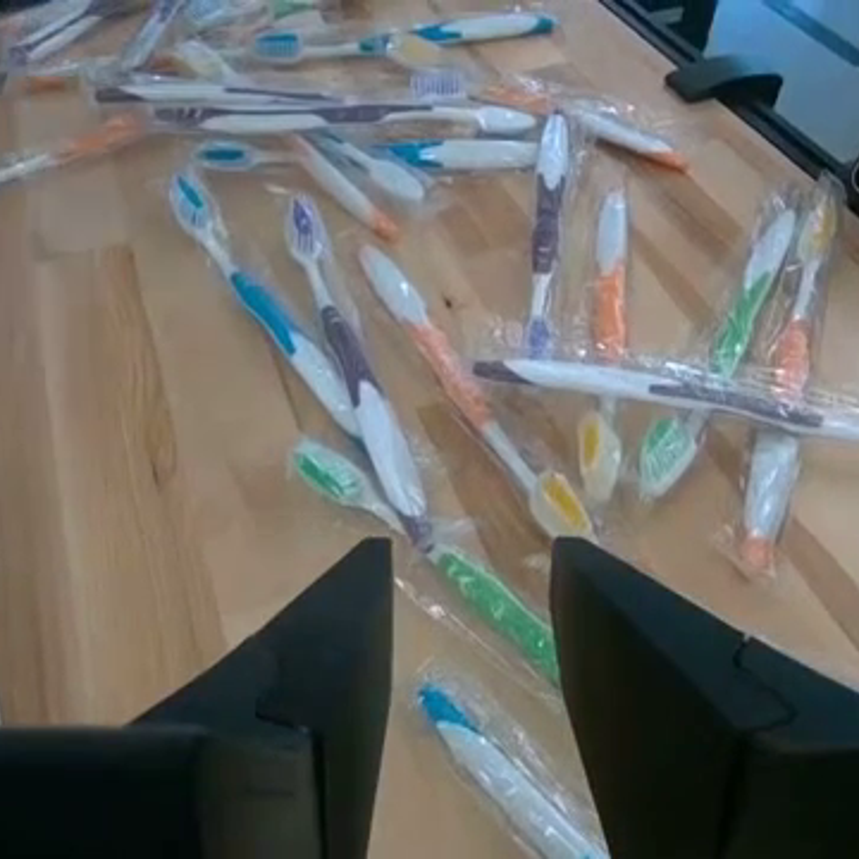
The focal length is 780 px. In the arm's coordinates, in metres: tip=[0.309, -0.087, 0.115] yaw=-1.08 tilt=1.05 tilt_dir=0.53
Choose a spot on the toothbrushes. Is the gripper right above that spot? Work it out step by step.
Toothbrushes: at (554, 359)
Where the gripper would land: (482, 812)
Error right in the picture ≈ 0.034 m
Error up in the picture ≈ 0.144 m
Picture right, in the arm's axes = (cos(yaw), sin(yaw)) = (cos(-1.08), sin(-1.08)) = (0.471, -0.882)
Picture up, in the arm's axes = (-sin(yaw), cos(yaw)) = (0.882, 0.471)
Move = error right · picture right + error up · picture up = 0.034 · (0.471, -0.882) + 0.144 · (0.882, 0.471) = (0.143, 0.038) m
Goal = tip + move = (0.309, -0.087) + (0.143, 0.038) = (0.452, -0.049) m
Length of the move = √(0.143² + 0.038²) = 0.148 m
Lined up (within 0.02 m)? 0.148 ≥ 0.02, so no
